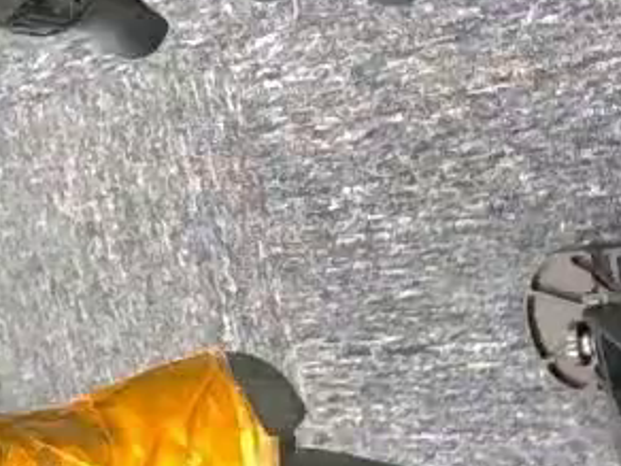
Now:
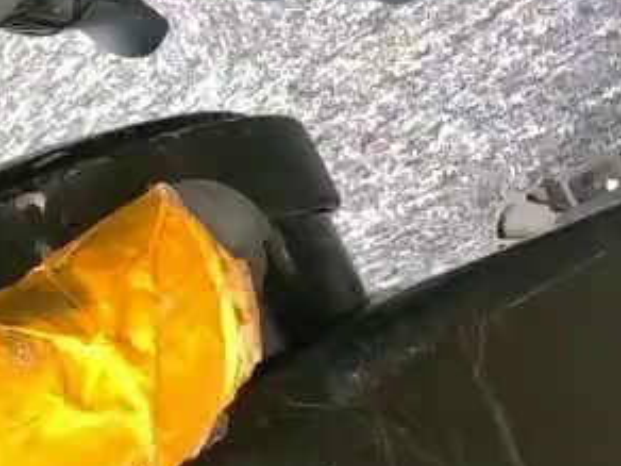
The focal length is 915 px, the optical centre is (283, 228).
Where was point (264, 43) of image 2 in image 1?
[337, 21]
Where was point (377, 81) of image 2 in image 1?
[446, 92]
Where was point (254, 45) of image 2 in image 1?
[327, 17]
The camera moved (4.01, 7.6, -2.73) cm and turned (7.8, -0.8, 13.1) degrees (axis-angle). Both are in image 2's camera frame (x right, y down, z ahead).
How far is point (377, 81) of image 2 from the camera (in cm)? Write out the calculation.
Same point in image 1: (446, 92)
Lens distortion: small
Corrected for the turn = (446, 92) rotated by (-7.8, 0.8, -13.1) degrees = (436, 182)
Parallax in y = 182 - 81 = 101 px
Pixels from centre = 182 - 228 = -46 px
Depth = (focal length * move down - pixels from centre * move ahead) / parallax = (915 * 7.6 - (-46) * (-2.73)) / 101 = (6954 - 125.58) / 101 = 6828.42 / 101 = 67.6 cm
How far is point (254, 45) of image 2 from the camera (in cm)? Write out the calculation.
Same point in image 1: (327, 17)
Lens distortion: small
Corrected for the turn = (327, 17) rotated by (-7.8, 0.8, -13.1) degrees = (305, 138)
Parallax in y = 138 - 45 = 93 px
Pixels from centre = 138 - 228 = -90 px
Depth = (focal length * move down - pixels from centre * move ahead) / parallax = (915 * 7.6 - (-90) * (-2.73)) / 93 = (6954 - 245.7) / 93 = 6708.3 / 93 = 72.1 cm
